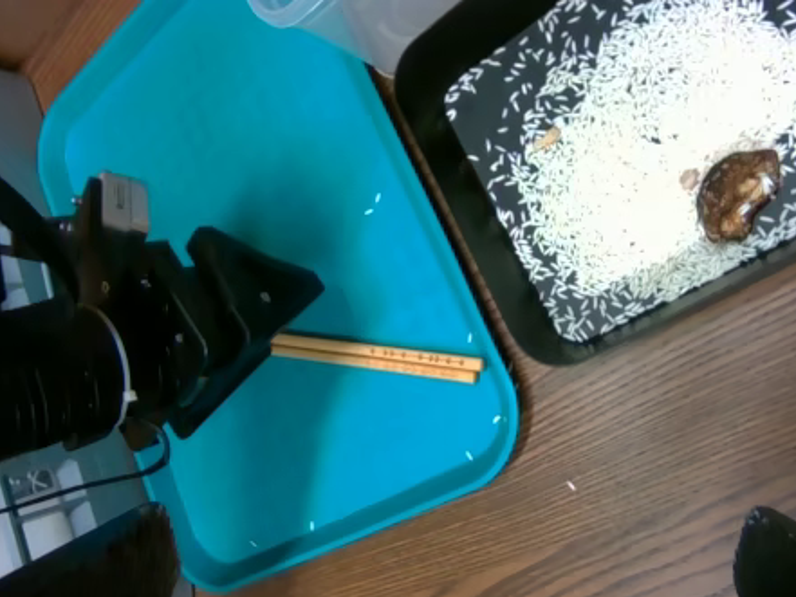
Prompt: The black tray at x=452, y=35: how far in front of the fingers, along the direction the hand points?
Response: Around 270mm forward.

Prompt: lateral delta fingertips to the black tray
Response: Best guess: 3mm to the left.

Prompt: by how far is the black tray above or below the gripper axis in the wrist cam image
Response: Moving 81mm up aligns it.

